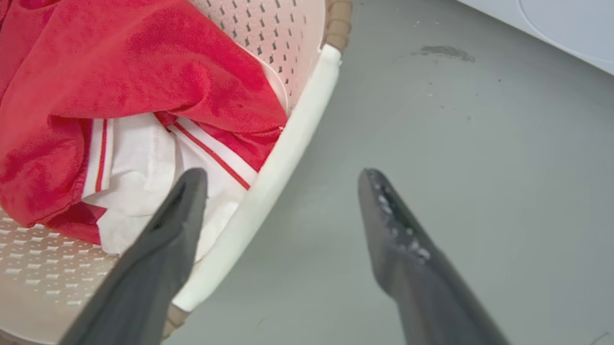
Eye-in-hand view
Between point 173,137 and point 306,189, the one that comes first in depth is point 173,137.
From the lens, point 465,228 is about 341 millimeters away.
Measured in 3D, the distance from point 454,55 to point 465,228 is 158 millimeters.
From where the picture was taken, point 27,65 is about 238 millimeters away.
